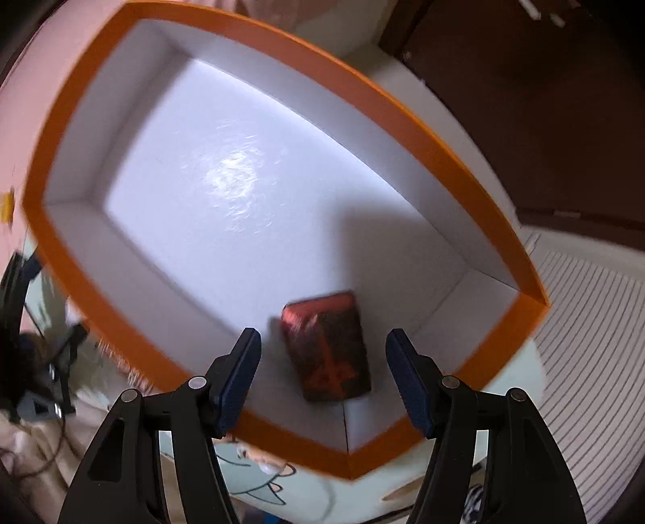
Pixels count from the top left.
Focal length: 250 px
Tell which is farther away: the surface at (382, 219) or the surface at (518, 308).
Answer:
The surface at (382, 219)
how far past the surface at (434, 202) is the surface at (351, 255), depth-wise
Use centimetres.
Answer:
Roughly 3.2 centimeters
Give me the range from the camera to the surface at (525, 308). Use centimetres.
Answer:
Roughly 8.5 centimeters
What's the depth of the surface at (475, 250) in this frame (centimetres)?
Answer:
Roughly 10.9 centimeters
